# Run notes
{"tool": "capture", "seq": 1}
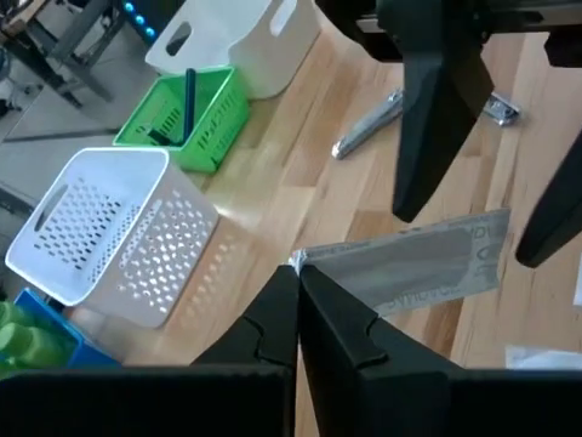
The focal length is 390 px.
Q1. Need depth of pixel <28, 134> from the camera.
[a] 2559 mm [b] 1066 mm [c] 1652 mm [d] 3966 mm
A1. [d] 3966 mm

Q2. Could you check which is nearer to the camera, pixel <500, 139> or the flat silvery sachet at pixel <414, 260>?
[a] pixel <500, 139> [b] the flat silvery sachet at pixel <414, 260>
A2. [b] the flat silvery sachet at pixel <414, 260>

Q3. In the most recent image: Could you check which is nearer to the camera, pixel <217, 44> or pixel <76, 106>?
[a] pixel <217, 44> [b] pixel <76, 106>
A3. [a] pixel <217, 44>

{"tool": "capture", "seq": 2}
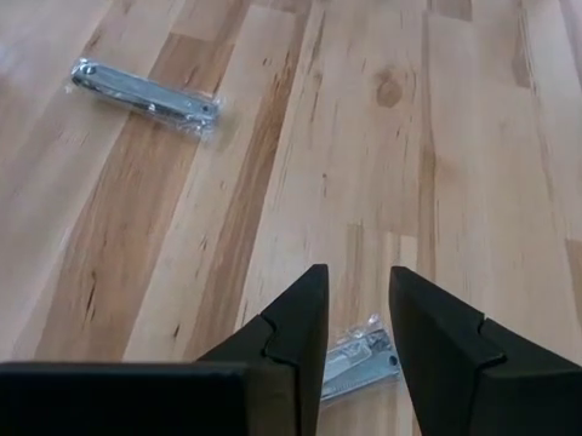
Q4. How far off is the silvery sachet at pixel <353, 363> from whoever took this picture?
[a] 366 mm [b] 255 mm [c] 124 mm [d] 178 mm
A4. [d] 178 mm

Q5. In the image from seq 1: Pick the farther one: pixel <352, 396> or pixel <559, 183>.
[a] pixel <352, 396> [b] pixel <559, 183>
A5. [b] pixel <559, 183>

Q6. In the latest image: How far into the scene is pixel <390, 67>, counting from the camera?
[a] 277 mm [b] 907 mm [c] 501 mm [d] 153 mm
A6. [a] 277 mm

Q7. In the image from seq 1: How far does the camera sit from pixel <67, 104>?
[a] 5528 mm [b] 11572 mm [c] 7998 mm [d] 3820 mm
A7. [d] 3820 mm

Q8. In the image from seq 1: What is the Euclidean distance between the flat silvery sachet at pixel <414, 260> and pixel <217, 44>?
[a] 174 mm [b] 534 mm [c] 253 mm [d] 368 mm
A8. [b] 534 mm

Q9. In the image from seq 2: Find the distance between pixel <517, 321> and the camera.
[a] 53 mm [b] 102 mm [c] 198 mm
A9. [c] 198 mm

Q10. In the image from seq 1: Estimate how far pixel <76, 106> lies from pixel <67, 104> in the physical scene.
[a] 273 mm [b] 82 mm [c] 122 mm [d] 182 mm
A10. [a] 273 mm

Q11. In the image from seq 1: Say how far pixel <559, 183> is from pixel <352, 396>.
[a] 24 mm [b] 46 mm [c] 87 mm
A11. [c] 87 mm

